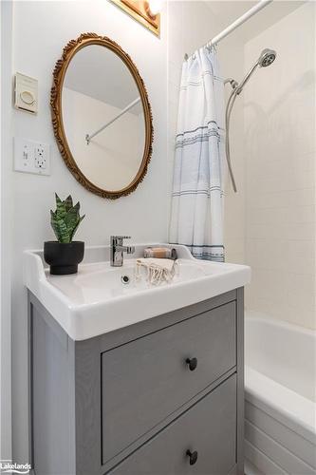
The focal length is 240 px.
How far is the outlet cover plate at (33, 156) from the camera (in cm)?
85.0
